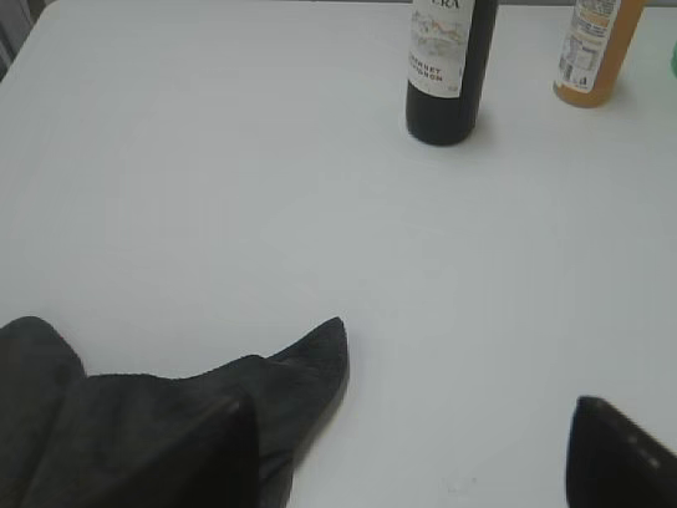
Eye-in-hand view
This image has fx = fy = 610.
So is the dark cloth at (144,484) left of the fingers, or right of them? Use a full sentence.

For alignment with the dark cloth at (144,484), the direction of travel is left.

